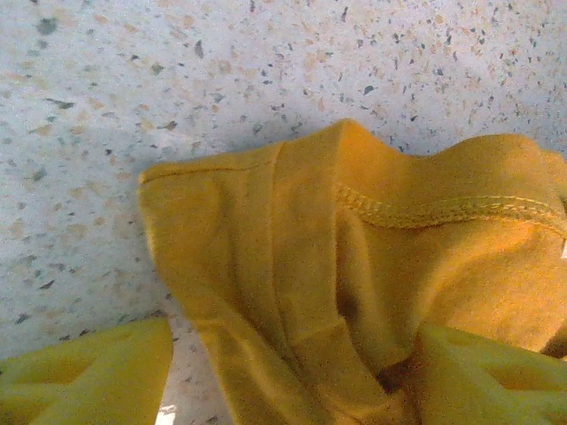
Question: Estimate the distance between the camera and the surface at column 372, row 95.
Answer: 11.9 cm

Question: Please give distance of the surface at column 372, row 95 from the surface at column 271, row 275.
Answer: 7.3 cm

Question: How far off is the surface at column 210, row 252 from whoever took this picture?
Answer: 9.2 cm

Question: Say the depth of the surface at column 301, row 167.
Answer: 9.1 cm

